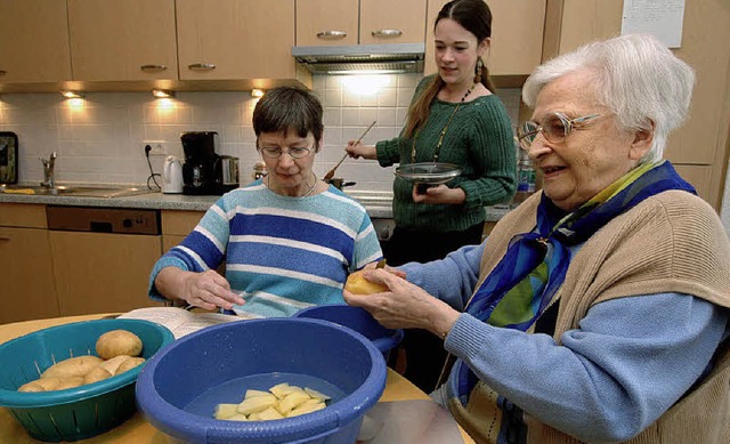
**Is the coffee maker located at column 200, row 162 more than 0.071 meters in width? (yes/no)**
Yes

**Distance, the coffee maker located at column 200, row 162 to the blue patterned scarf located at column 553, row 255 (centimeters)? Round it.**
About 194 centimeters.

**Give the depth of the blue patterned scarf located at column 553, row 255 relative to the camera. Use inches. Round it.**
Maybe 36 inches.

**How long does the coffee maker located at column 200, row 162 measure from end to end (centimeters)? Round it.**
Approximately 31 centimeters.

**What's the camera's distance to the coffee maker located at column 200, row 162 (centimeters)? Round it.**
Depth: 244 centimeters.

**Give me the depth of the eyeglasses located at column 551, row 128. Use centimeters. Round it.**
87 centimeters from the camera.

